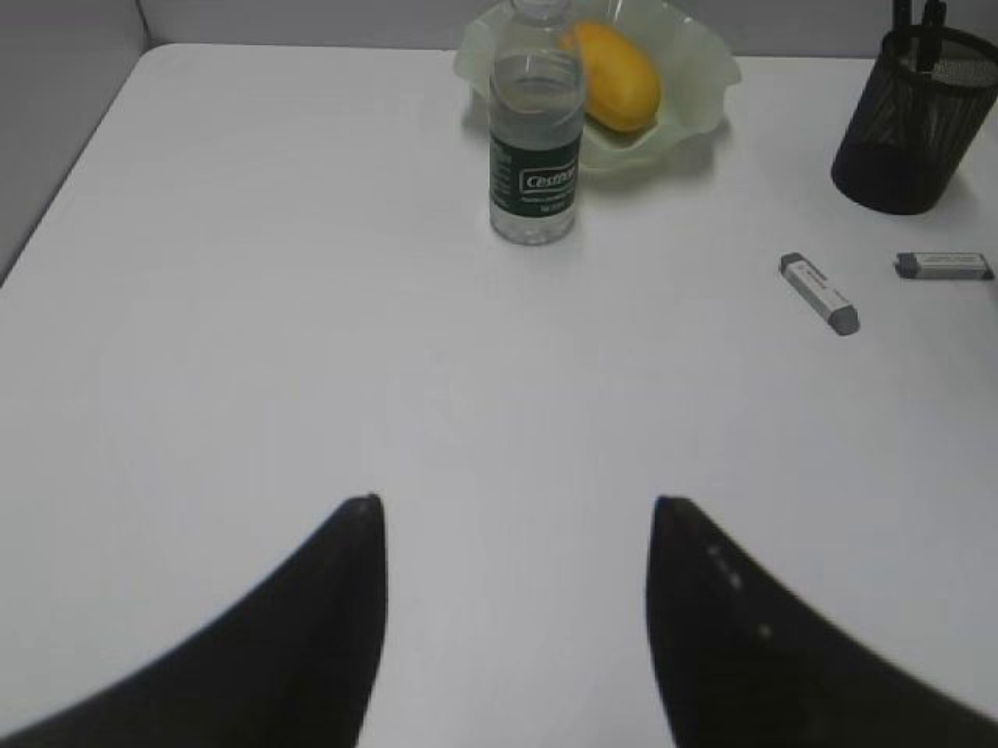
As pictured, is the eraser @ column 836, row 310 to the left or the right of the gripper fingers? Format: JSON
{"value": "right"}
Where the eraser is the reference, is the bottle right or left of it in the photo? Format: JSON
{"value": "left"}
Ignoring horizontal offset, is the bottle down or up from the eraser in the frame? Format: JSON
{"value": "up"}
